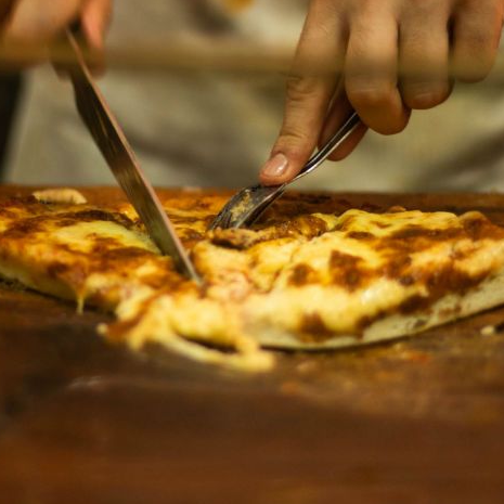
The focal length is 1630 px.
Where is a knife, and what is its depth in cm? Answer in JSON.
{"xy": [124, 157], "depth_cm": 82.2}
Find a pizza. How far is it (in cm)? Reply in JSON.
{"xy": [240, 269], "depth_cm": 77.4}
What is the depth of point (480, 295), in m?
0.779
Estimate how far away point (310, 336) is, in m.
0.733
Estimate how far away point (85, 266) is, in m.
0.778
